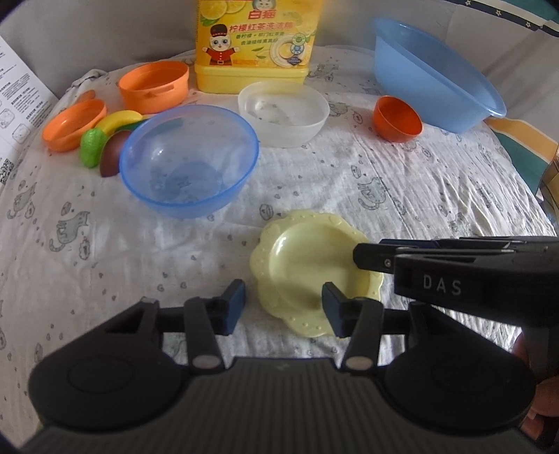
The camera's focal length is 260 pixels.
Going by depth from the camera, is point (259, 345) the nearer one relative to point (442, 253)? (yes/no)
no
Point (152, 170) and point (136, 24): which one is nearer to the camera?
point (152, 170)
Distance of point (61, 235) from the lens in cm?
16.5 cm
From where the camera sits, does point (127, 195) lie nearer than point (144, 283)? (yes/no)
no
